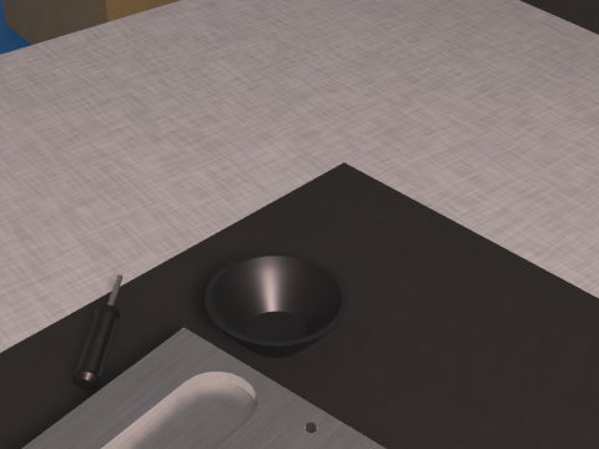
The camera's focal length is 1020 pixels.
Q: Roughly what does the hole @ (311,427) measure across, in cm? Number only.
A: 0.7
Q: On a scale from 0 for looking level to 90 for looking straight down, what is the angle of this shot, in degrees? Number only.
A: 36
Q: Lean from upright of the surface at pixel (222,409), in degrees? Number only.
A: 90
